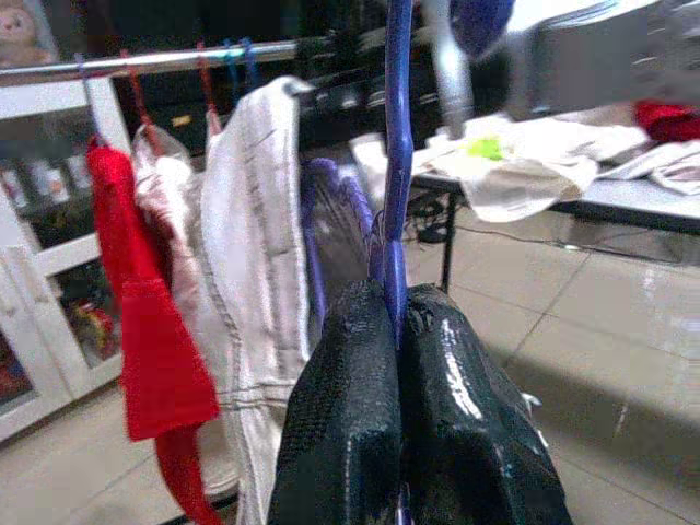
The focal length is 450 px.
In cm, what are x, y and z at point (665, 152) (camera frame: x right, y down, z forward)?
(44.9, -15.7, 62.3)

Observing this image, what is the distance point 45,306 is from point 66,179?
295 mm

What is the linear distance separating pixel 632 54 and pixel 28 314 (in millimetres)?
1153

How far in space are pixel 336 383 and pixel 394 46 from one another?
56mm

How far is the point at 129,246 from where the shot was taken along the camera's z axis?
45.3 cm

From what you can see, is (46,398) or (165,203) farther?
(46,398)

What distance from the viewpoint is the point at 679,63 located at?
191 mm

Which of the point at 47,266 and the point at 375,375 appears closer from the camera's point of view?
the point at 375,375

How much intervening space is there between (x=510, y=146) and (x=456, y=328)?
676 millimetres

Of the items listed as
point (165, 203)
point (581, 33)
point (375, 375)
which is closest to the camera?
point (375, 375)

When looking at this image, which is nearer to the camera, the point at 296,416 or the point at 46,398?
the point at 296,416

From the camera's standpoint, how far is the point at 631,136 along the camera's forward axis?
63.7cm

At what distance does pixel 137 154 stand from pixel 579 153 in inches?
23.58

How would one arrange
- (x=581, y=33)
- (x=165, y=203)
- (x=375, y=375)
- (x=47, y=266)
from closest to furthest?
(x=375, y=375) < (x=581, y=33) < (x=165, y=203) < (x=47, y=266)

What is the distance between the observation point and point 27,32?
1067 mm

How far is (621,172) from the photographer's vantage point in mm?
631

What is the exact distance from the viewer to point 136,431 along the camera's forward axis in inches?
18.48

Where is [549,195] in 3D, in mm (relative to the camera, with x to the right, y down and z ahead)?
(264, -90, 585)

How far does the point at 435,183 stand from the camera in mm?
700

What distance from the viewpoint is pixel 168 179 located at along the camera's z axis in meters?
0.491

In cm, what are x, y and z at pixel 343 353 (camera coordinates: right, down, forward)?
(-0.1, 1.4, 6.7)

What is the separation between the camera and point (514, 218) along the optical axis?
61.9cm

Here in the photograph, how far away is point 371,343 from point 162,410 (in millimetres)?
479
